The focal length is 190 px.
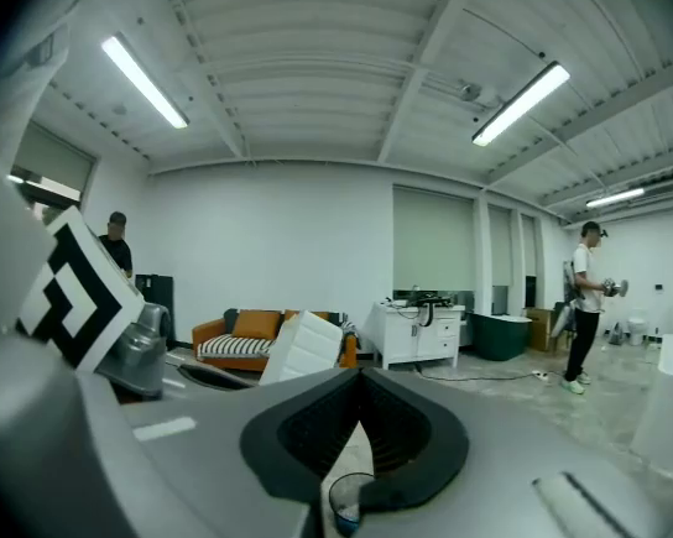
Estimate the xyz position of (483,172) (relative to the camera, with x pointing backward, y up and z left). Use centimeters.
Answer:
(-219.2, 153.7, -220.4)

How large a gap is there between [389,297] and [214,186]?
112.26 inches

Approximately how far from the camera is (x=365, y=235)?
235.0 cm

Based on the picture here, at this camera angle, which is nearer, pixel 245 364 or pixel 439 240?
pixel 245 364

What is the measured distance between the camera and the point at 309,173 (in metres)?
2.389

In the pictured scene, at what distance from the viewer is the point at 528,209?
2435 millimetres

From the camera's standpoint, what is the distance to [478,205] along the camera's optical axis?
8.022ft

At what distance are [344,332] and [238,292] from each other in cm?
147.2

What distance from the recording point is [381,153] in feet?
6.748

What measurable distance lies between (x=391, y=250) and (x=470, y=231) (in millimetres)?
1491

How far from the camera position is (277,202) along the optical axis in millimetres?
2358

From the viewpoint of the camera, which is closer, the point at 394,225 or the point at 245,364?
the point at 245,364

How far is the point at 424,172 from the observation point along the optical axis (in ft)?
7.381

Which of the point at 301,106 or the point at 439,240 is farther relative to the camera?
the point at 439,240

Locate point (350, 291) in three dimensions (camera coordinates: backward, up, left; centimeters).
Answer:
(-230.5, -27.7, -17.4)

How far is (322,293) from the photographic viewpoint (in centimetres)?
229.8

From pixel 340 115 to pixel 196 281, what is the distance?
2685 mm
